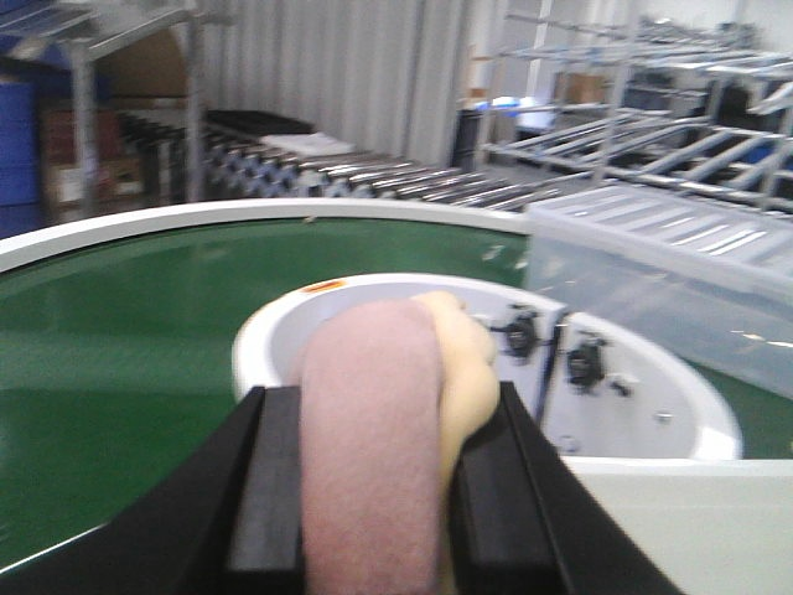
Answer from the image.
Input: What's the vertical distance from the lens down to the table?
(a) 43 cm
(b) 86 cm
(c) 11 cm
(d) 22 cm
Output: a
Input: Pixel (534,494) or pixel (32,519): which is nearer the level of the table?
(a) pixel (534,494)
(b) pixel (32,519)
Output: b
